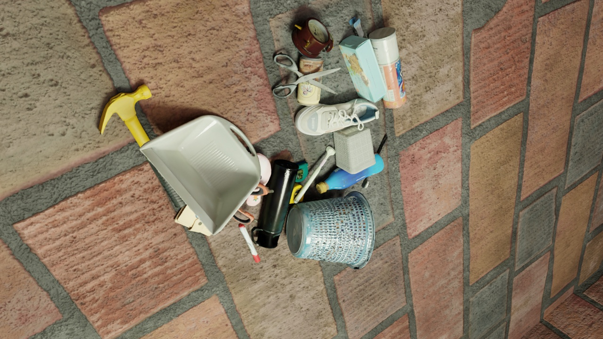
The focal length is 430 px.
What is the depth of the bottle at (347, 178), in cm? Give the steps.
Edge pixels: (316, 187), (383, 162)
Real span across the view ≈ 21.2 cm
Span in pixels = √((383 - 316)² + (187 - 162)²) = 72 px
Depth = focal length × real span / span in pixels = 430 × 21.2 / 72 = 126.6 cm
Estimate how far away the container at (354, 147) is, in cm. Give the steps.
Edge pixels: (354, 126), (354, 173)
Real span across the view ≈ 13.6 cm
Span in pixels = 173 - 126 = 47 px
Depth = focal length × real span / span in pixels = 430 × 13.6 / 47 = 124.4 cm
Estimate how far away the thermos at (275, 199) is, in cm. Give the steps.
Edge pixels: (288, 160), (261, 246)
Real span across the view ≈ 24.3 cm
Span in pixels = √((288 - 261)² + (246 - 160)²) = 90 px
Depth = focal length × real span / span in pixels = 430 × 24.3 / 90 = 116.1 cm
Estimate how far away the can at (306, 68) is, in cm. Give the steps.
Edge pixels: (310, 58), (306, 105)
Real span across the view ≈ 11.9 cm
Span in pixels = √((310 - 306)² + (105 - 58)²) = 47 px
Depth = focal length × real span / span in pixels = 430 × 11.9 / 47 = 108.9 cm
